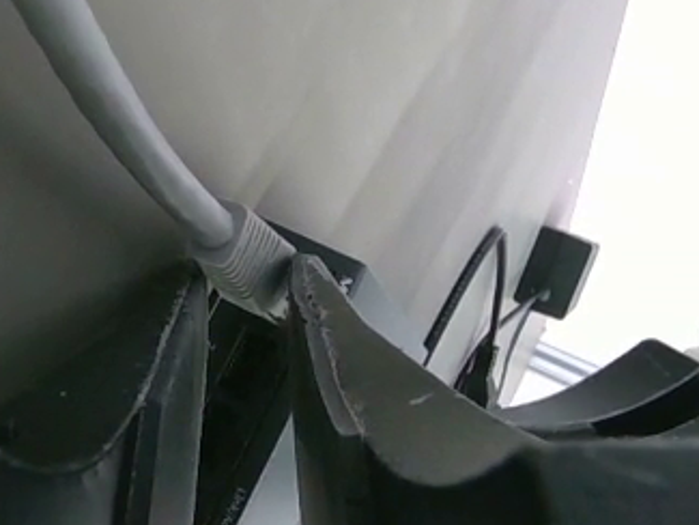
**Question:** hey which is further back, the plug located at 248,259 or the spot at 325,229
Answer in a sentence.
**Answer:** My answer is the spot at 325,229.

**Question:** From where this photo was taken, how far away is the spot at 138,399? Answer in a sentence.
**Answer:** Its depth is about 8.5 cm.

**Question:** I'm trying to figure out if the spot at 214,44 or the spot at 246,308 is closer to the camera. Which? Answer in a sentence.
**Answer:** The spot at 214,44 sits closer.

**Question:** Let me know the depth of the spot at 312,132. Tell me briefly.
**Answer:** Depth: 18.4 cm.

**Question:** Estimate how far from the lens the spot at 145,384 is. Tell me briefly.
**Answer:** Depth: 8.9 cm.

